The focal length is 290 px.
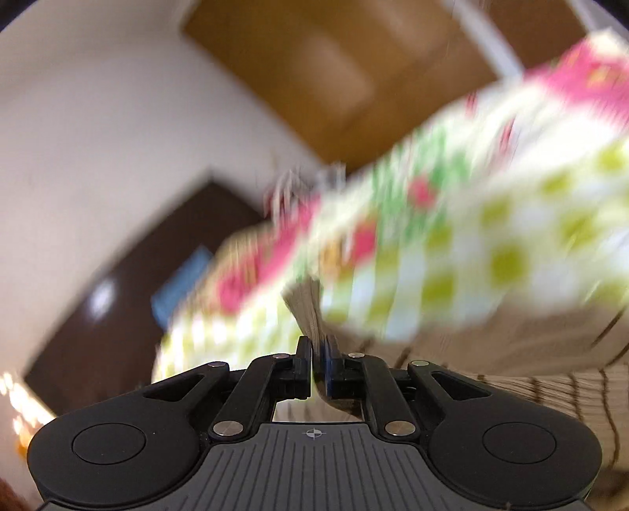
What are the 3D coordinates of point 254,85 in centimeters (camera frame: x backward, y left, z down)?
(-204.6, 51.7, -154.1)

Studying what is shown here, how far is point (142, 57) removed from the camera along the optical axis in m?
1.507

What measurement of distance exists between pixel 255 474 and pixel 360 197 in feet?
3.024

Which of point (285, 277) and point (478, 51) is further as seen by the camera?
point (478, 51)

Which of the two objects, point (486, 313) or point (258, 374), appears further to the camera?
point (486, 313)

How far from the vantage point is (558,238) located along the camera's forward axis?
0.263 m

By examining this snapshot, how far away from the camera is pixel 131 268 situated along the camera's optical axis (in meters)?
1.152

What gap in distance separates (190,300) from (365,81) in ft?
5.915

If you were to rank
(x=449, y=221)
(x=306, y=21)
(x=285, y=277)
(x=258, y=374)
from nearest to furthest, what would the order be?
(x=258, y=374) → (x=449, y=221) → (x=285, y=277) → (x=306, y=21)

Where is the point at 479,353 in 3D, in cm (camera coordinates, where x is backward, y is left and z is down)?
(-27.9, -17.9, 9.0)

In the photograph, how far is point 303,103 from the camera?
2.031 metres

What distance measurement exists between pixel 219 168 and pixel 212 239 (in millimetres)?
623

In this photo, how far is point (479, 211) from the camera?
409 mm

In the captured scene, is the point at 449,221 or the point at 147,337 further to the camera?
the point at 147,337

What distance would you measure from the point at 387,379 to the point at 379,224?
0.596 metres

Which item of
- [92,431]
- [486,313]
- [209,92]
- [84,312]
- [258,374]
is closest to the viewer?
[92,431]

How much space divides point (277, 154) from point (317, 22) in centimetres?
109.1

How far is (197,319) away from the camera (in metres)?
0.962

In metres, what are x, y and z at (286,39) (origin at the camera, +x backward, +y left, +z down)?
(-1.668, 0.220, -1.717)

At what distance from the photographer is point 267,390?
75mm

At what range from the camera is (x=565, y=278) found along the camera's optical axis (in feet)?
0.765

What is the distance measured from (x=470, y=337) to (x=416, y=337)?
0.082m

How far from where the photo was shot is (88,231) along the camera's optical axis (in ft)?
3.676
